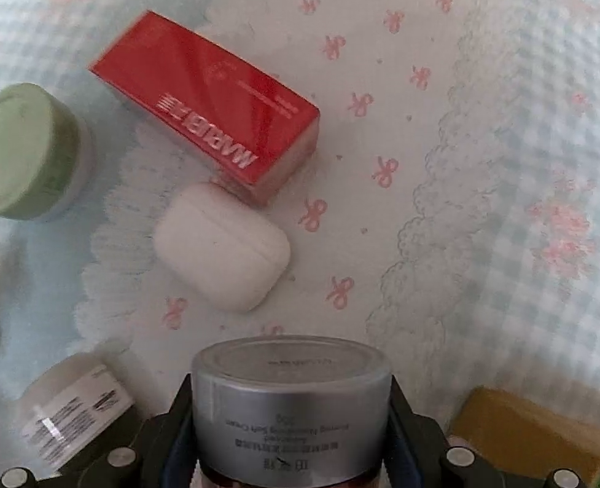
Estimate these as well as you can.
Calculate the distance from the white earbud case seen at column 222, row 247 to the red box seen at column 207, row 105. Give it in cm.
Answer: ~6.2 cm
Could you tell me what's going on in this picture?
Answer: A gripper is around a silver cosmetic jar above patterned fabric, where a red box, a smooth white rounded object and a few other containers are lying.
Estimate the camera's range to the red box seen at column 207, row 105. Give it in cm.
Answer: ~14.7 cm
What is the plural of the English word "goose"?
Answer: Geese
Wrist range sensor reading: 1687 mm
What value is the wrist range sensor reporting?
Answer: 1687 mm
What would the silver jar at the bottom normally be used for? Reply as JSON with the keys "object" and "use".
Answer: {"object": "silver jar", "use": "holding skin cream"}
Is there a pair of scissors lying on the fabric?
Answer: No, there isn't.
